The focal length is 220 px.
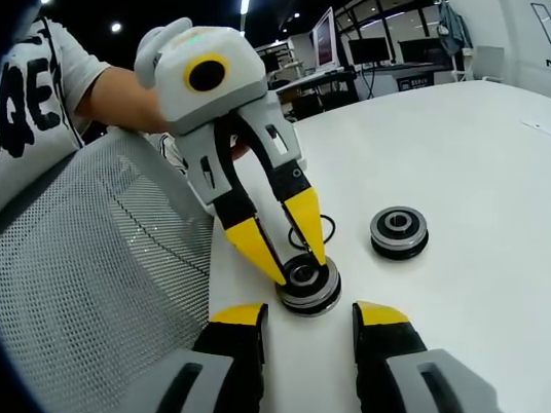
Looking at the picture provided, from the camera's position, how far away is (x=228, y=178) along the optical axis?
14.4 centimetres

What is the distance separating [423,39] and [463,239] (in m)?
3.315

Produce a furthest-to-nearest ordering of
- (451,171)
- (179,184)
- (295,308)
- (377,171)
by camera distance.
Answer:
(179,184), (377,171), (451,171), (295,308)

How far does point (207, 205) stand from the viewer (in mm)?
142

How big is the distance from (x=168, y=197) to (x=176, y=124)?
142 mm

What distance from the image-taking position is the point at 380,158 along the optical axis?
0.832 feet

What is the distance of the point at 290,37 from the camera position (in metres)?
4.003

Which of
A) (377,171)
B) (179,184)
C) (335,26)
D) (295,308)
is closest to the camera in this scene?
(295,308)

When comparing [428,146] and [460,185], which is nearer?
[460,185]

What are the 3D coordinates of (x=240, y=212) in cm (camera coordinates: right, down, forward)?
(-2.2, 0.4, 13.5)

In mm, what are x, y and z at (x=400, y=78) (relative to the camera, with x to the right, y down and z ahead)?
(1093, -1169, 1478)

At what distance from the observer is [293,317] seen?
0.130 meters

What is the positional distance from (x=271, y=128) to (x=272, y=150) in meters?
0.019

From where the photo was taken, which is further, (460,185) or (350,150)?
(350,150)

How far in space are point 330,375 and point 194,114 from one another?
0.593 ft

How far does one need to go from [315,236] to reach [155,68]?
0.156 metres

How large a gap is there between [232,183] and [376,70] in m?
2.204

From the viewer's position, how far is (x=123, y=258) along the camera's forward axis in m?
0.154

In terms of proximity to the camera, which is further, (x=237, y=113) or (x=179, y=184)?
(x=179, y=184)

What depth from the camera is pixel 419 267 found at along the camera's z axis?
0.118m

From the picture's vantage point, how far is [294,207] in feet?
0.436

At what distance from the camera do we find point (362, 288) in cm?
12.7

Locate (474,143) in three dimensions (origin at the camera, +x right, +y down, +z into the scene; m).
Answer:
(0.274, -0.089, 0.198)
